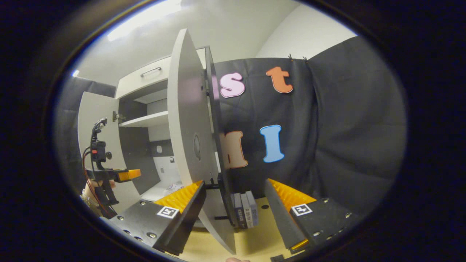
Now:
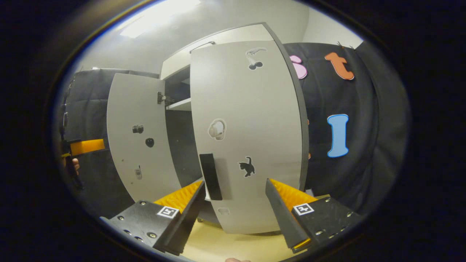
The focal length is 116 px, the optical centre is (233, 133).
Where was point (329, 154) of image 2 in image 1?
[265, 160]
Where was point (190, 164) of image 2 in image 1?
[144, 174]
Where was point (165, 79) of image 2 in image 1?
[119, 98]
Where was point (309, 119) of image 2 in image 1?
[243, 131]
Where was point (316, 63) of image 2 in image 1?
[256, 79]
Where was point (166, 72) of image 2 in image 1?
[121, 91]
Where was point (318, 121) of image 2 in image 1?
[252, 133]
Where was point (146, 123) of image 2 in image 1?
[106, 138]
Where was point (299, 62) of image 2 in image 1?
[239, 79]
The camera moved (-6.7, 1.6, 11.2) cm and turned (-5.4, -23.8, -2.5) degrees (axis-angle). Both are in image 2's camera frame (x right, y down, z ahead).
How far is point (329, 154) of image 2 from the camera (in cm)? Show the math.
Match in image 1: (265, 160)
Lens distortion: too large to triangulate
Depth: about 49.3 cm
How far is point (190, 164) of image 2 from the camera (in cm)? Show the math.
Match in image 1: (144, 174)
Lens distortion: too large to triangulate
Depth: about 59.5 cm
